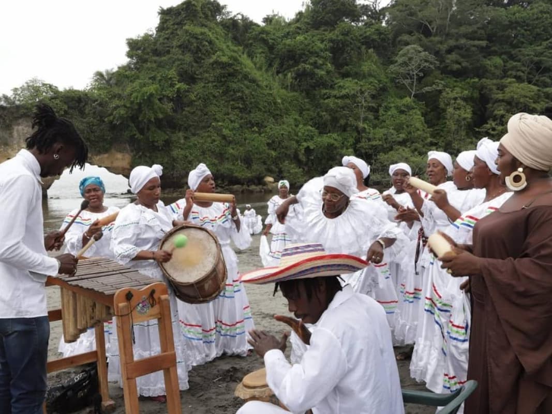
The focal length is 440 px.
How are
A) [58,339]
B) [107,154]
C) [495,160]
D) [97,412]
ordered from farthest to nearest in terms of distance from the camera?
[107,154], [58,339], [97,412], [495,160]

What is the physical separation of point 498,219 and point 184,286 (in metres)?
2.89

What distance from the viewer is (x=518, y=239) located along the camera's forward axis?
2.48 m

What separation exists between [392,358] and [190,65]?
37738 mm

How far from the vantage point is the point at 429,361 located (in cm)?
423

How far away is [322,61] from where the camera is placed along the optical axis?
1695 inches

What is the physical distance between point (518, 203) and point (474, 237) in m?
0.33

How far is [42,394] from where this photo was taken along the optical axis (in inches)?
116

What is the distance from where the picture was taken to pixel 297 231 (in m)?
4.53

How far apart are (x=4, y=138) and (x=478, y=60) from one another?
4494cm

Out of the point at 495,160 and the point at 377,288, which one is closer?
the point at 495,160

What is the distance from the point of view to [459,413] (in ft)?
11.4

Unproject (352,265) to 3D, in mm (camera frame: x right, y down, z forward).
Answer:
(388, 300, 2268)

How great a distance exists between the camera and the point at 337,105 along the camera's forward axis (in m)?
39.9

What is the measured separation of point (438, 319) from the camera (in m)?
3.98

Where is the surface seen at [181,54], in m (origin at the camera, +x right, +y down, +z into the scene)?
(-7.90, -12.78, 37.28)

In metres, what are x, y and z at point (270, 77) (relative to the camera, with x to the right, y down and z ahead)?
(-0.49, -12.29, 42.31)

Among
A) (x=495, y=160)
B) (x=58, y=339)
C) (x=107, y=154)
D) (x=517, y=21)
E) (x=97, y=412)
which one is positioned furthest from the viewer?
(x=517, y=21)

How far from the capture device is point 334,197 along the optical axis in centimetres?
422

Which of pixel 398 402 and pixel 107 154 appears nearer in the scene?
pixel 398 402

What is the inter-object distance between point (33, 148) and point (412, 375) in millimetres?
3992

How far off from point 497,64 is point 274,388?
5296 cm
